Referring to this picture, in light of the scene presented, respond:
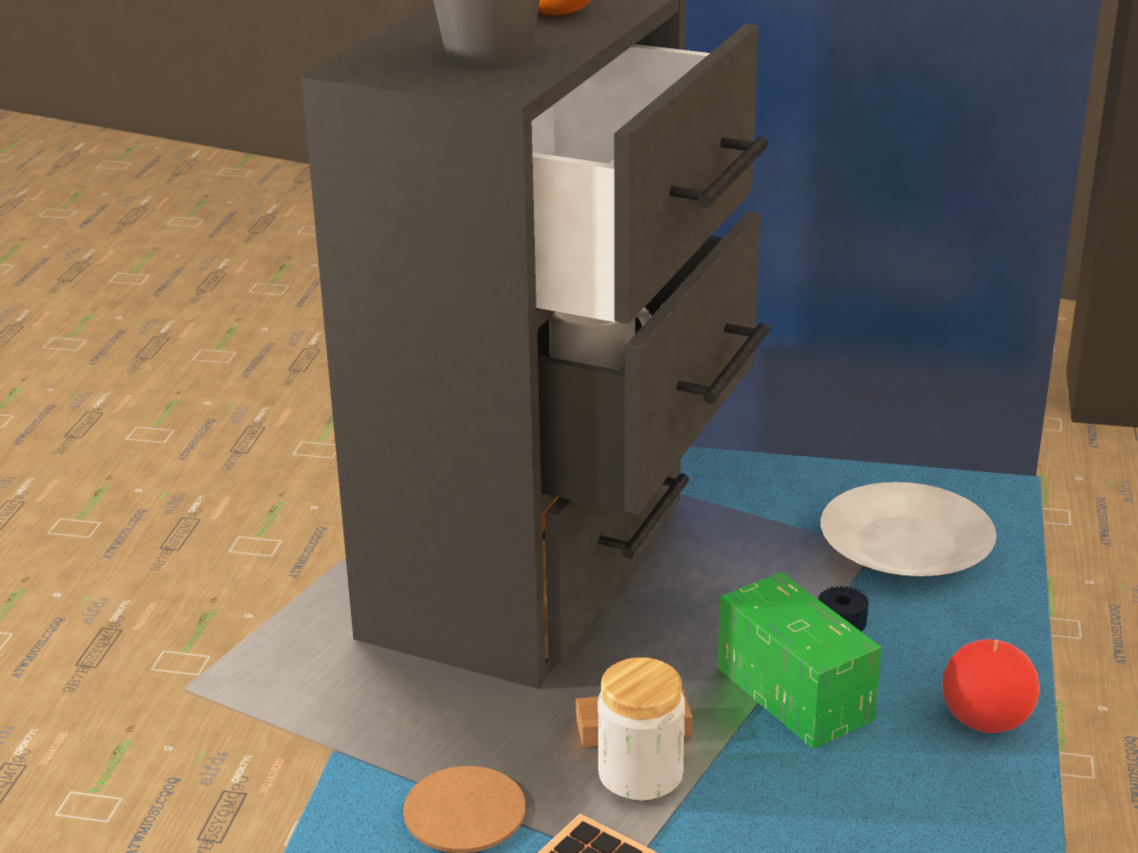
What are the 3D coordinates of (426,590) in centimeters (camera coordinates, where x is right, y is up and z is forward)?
(-11.9, -13.7, 145.8)

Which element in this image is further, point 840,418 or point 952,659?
point 840,418

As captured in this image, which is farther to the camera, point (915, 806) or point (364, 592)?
point (364, 592)

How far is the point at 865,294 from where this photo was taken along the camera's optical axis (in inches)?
72.66

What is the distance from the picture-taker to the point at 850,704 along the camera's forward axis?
138.7 cm

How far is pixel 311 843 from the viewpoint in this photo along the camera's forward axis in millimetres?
1305

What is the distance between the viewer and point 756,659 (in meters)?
1.420

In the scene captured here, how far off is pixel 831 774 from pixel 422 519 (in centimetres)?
38.3

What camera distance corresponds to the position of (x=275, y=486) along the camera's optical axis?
3571 mm

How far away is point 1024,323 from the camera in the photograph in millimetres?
1827

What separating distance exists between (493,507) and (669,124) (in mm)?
332

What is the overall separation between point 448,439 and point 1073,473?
2.472 m

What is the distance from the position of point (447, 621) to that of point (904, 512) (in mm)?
480

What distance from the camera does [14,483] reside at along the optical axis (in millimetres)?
3595

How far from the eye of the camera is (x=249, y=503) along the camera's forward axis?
138.38 inches

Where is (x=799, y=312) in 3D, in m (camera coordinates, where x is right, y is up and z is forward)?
(0.247, 0.122, 1.870)

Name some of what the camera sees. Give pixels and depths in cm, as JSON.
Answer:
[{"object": "plate", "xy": [908, 529], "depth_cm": 165.4}, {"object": "coaster", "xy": [464, 809], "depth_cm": 132.4}]

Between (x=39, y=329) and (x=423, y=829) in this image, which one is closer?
(x=423, y=829)
